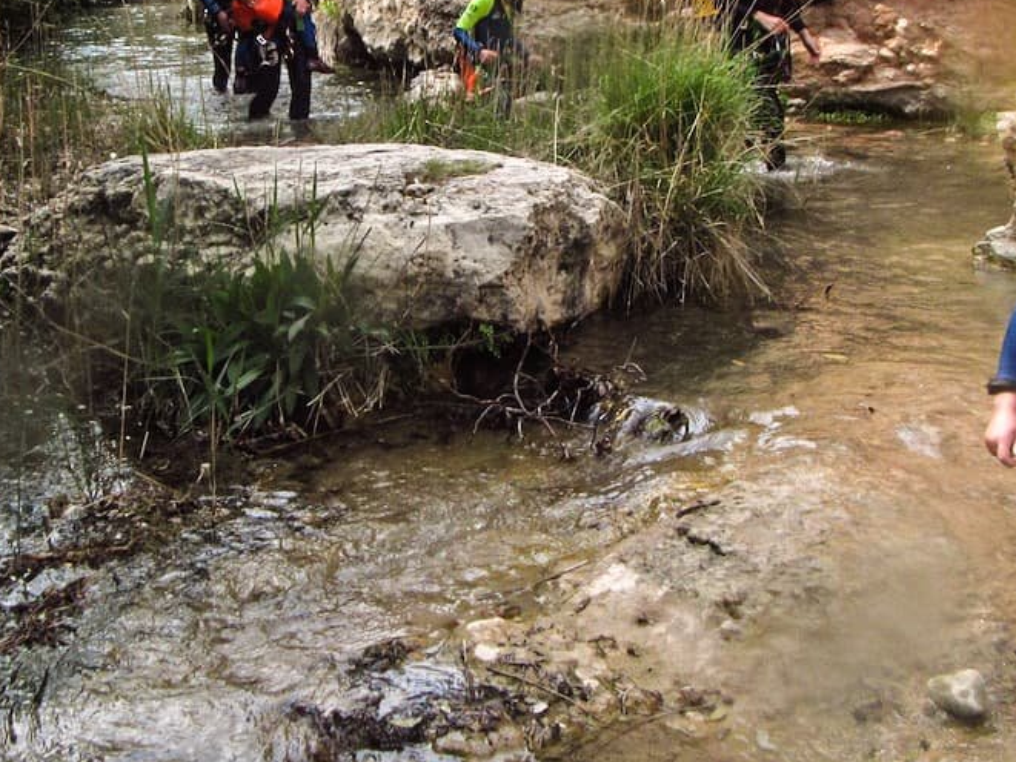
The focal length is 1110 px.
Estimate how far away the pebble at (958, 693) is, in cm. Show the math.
Endpoints: (927, 696), (987, 696)
True size ≈ 12.8 cm
Apparent size = 987 - 927 = 60 px
Distance = focal length · true size / apparent size = 1110 · 12.8 / 60 = 236.8 cm
